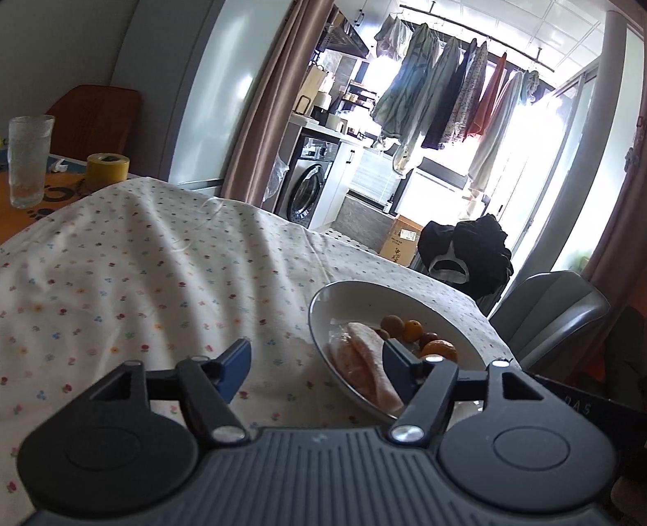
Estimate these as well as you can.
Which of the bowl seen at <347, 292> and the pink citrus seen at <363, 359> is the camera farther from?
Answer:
bowl
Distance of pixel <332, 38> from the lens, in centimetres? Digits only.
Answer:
163.9
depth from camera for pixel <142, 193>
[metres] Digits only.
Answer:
0.410
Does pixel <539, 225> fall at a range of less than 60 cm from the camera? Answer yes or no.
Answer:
No.
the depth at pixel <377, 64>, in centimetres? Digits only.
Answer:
244.9
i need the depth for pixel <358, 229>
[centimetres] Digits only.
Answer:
287.5
